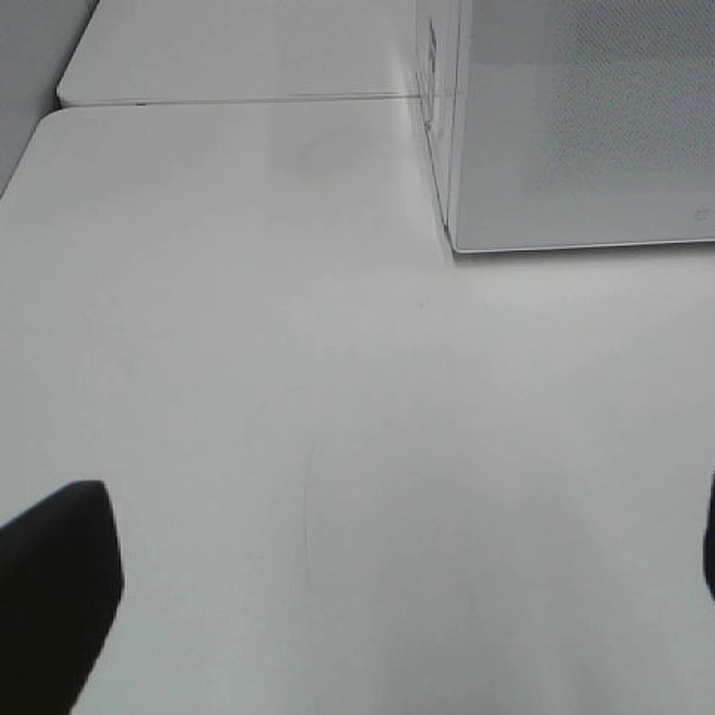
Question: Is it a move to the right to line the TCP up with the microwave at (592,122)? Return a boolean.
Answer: true

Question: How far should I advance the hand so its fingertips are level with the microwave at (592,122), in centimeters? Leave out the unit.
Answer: 37.9

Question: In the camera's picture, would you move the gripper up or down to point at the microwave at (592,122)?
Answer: up

